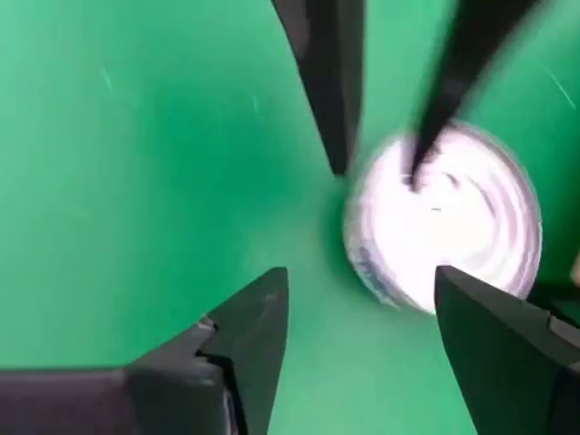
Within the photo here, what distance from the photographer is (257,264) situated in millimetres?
177

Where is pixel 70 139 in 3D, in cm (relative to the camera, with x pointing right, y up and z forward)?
(-9.2, 3.3, 17.3)

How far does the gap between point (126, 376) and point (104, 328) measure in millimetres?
144

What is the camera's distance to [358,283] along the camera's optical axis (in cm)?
18.3

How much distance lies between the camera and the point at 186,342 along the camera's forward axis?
0.216ft

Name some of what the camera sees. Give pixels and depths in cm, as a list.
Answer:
- tin (446,230): 15.9 cm

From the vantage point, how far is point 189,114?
182mm

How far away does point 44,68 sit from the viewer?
0.175 meters

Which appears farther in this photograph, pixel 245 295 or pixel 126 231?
pixel 126 231

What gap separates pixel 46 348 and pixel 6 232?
48 millimetres

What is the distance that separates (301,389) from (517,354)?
12.3 cm

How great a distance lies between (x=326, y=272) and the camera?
0.182m

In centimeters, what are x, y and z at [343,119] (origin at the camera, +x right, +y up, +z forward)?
(1.2, 2.1, 8.3)

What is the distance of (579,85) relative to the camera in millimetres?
221

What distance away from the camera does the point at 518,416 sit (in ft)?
0.217

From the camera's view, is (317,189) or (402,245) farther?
(317,189)

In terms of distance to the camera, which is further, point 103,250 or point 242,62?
point 242,62
